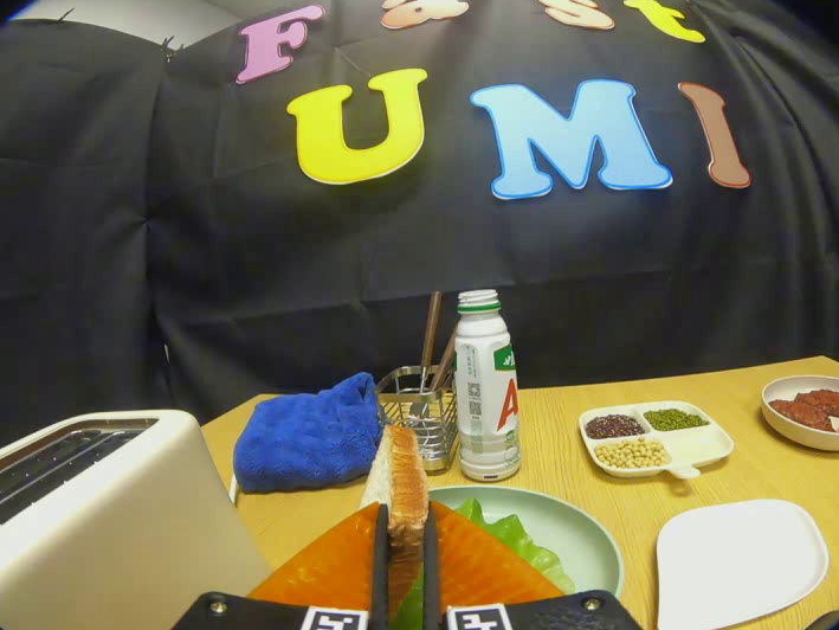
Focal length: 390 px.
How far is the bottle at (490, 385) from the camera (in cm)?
37.0
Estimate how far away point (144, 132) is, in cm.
73.2
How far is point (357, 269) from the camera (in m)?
0.747
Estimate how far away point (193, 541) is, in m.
0.136
